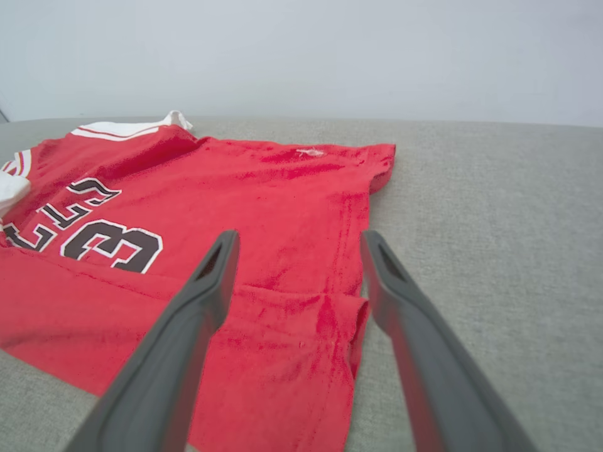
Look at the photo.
What's the depth of point 498,94 in this frame in millimeters? No need to be exact.

457 mm

Depth to point 487,408, please. [millimeters] No need to be exact.

55 mm

From point 186,267, how far is point 498,94 in millimeters? No need to be exact.

502 mm

Would you say point 16,415 or point 155,177 is farther from the camera?

point 155,177

Given 1200 mm, is point 409,93 nearer the camera than that? Write 1 for yes and 0 for no.

1

What distance separates point 602,242 from the camera in millimeters? No need to be exact.

198 mm

Find the distance between point 186,267 and the camera. [millimeters] No need to be exact.

206 mm

